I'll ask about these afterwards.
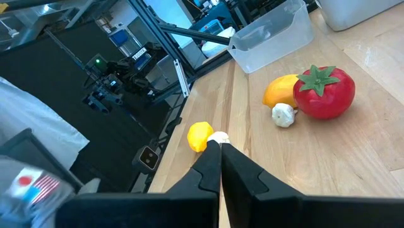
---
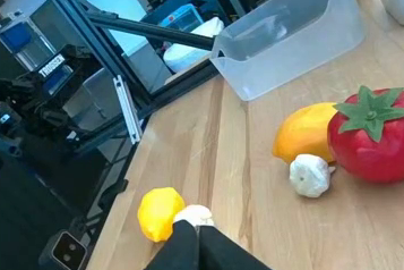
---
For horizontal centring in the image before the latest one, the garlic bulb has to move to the left.
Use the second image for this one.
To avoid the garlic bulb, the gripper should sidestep left.
